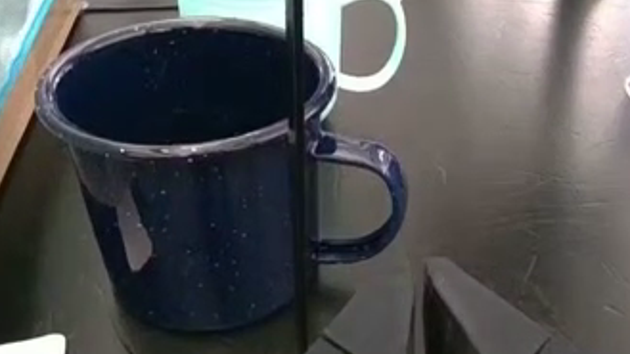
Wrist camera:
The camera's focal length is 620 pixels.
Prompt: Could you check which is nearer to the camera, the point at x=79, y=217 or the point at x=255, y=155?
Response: The point at x=255, y=155.

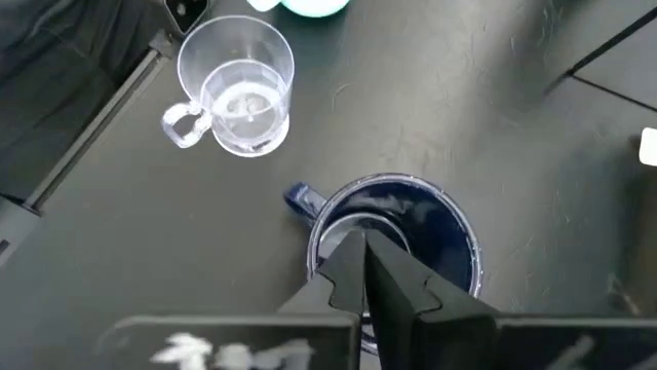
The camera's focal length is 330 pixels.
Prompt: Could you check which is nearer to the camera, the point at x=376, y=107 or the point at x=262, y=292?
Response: The point at x=262, y=292.

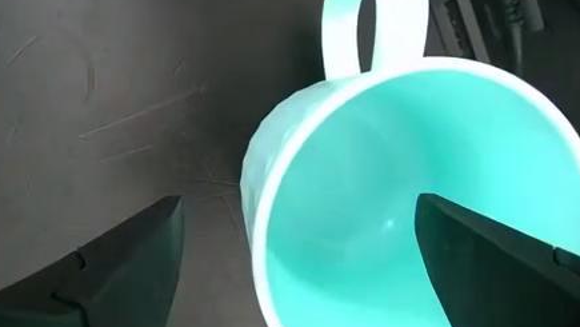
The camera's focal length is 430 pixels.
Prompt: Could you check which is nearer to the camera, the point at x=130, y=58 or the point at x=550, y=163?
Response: The point at x=550, y=163.

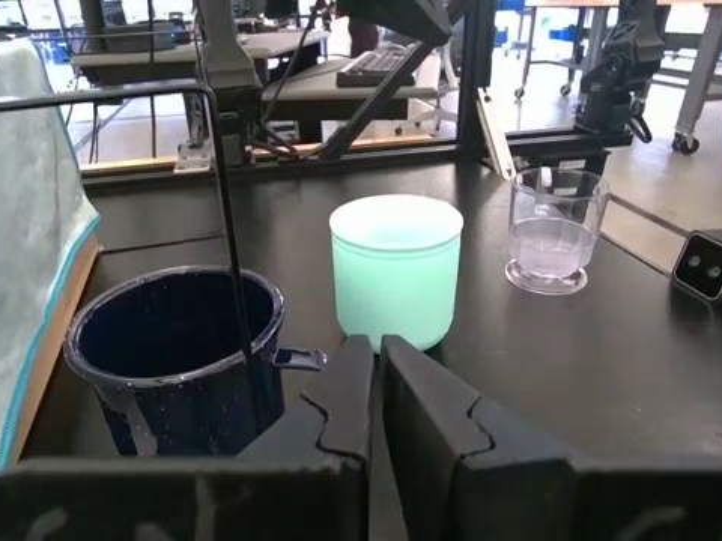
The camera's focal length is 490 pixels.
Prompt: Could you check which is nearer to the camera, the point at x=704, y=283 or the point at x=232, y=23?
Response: The point at x=704, y=283.

